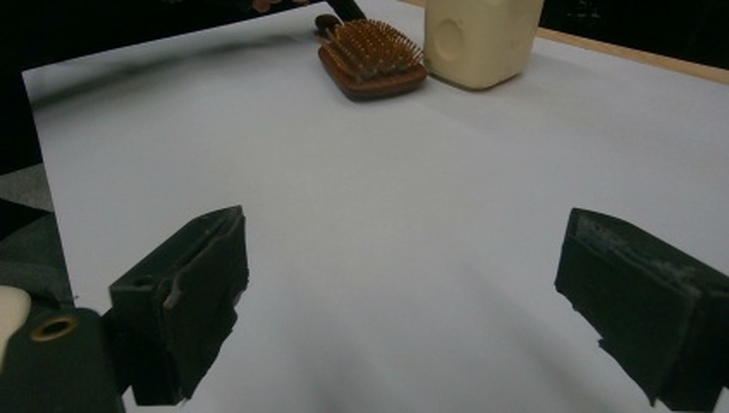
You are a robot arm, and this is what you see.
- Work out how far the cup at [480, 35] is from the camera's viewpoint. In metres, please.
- Depth: 0.303 metres.
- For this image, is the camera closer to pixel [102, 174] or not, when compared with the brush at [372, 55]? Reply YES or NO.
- YES.
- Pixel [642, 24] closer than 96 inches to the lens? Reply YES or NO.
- YES.
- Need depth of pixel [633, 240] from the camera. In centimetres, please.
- Maybe 7.4 centimetres.
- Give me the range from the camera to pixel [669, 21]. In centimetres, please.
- Estimated at 138.3 centimetres.
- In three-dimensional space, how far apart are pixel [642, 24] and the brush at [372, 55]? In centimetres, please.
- Around 169.3 centimetres, point to point.
